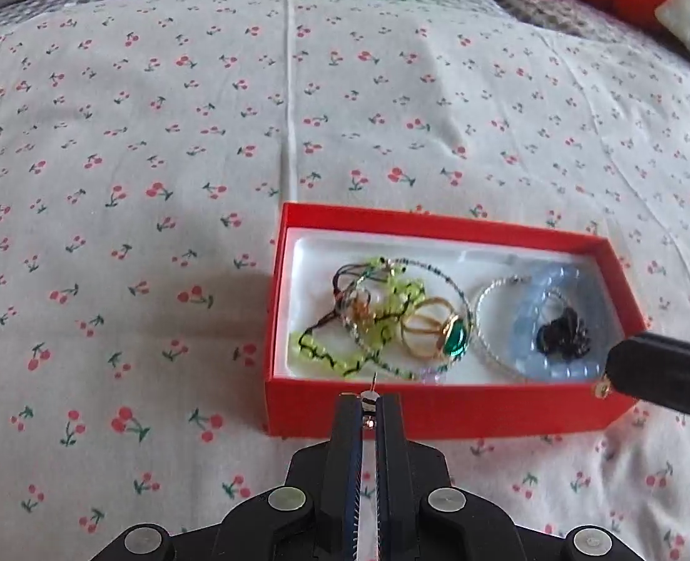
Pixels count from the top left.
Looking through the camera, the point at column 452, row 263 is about 22 centimeters away.
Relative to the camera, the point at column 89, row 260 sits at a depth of 24 centimeters.
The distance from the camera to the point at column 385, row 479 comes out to 9 centimeters.
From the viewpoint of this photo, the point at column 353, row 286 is 21 centimeters away.
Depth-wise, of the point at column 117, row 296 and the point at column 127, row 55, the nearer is the point at column 117, row 296.
